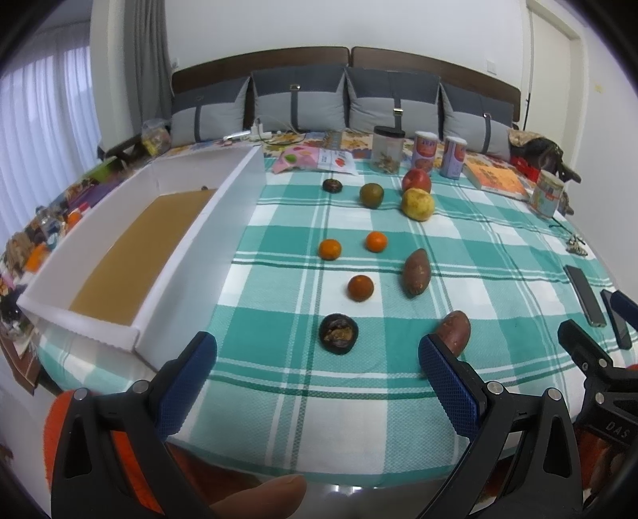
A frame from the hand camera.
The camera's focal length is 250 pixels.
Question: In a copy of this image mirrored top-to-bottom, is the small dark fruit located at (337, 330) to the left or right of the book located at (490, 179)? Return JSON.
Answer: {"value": "left"}

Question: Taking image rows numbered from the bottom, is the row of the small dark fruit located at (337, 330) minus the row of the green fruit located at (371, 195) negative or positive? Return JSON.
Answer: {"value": "negative"}

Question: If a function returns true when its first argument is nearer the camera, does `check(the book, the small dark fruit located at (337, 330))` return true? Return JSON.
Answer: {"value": "no"}

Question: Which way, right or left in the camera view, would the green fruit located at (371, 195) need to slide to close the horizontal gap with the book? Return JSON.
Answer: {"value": "right"}

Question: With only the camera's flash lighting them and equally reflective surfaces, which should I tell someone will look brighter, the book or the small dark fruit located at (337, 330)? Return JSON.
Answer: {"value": "the small dark fruit"}

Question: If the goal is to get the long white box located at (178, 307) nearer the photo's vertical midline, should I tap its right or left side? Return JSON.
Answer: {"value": "left"}

